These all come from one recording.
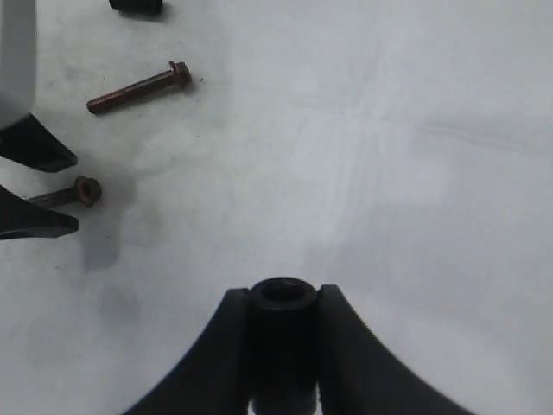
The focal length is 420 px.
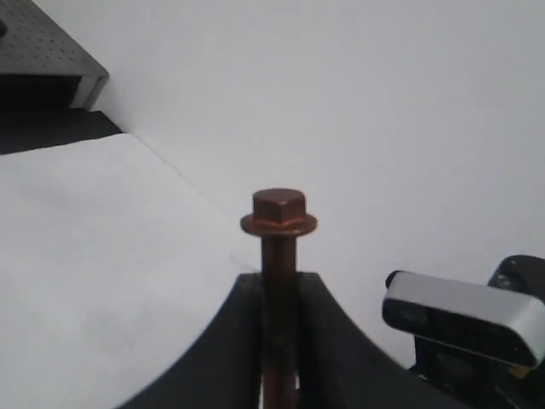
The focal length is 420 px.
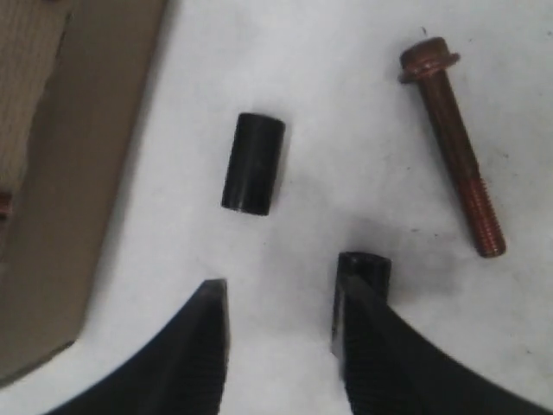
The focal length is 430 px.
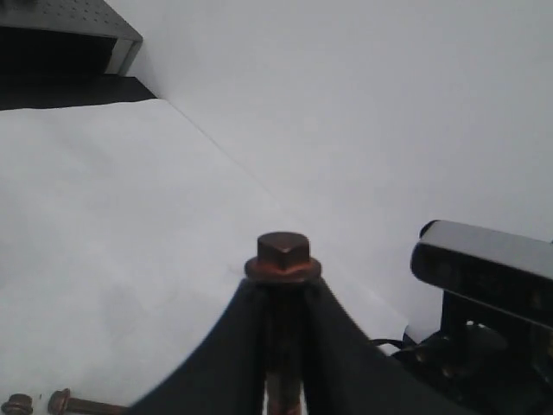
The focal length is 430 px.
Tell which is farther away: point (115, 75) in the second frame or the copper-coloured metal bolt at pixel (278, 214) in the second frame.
Between point (115, 75) in the second frame and the copper-coloured metal bolt at pixel (278, 214) in the second frame, the one lying at greater depth is point (115, 75) in the second frame.
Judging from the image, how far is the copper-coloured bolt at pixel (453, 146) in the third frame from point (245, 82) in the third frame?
Point (245, 82) in the third frame lies at a distance from the copper-coloured bolt at pixel (453, 146) in the third frame of about 7.6cm.
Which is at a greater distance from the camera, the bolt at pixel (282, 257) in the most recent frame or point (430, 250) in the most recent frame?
In terms of distance to the camera, between the bolt at pixel (282, 257) in the most recent frame and point (430, 250) in the most recent frame the larger belongs to point (430, 250) in the most recent frame.
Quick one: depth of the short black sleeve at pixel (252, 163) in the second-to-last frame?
The short black sleeve at pixel (252, 163) in the second-to-last frame lies at roughly 14.3cm from the camera.
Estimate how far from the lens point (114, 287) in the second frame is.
The image puts point (114, 287) in the second frame at a depth of 49.0cm.
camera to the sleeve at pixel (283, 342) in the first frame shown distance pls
The camera's distance to the sleeve at pixel (283, 342) in the first frame shown comes out to 10.0cm.
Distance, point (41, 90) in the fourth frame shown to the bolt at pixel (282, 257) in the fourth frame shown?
The bolt at pixel (282, 257) in the fourth frame shown lies at a distance from point (41, 90) in the fourth frame shown of about 58.2cm.
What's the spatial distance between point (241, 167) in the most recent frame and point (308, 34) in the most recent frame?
Going straight from point (241, 167) in the most recent frame to point (308, 34) in the most recent frame covers 24.2cm.
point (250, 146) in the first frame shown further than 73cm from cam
no
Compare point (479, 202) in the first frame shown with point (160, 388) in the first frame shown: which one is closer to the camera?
When point (479, 202) in the first frame shown and point (160, 388) in the first frame shown are compared by distance to the camera, the closer is point (160, 388) in the first frame shown.
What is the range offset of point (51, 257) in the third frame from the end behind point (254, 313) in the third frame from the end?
With point (254, 313) in the third frame from the end set to zero depth, point (51, 257) in the third frame from the end sits at 37.5cm.
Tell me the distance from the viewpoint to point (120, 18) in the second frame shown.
The camera is separated from point (120, 18) in the second frame shown by 71.4cm.
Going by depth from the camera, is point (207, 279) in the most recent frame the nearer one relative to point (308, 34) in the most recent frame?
yes
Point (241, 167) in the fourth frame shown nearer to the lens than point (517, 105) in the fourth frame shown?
no
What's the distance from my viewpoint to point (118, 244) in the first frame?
Point (118, 244) in the first frame is at a depth of 28.7cm.
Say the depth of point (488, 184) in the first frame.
Looking through the camera, point (488, 184) in the first frame is about 29.2cm away.
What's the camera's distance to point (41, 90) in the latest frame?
Point (41, 90) in the latest frame is at a depth of 57.4cm.
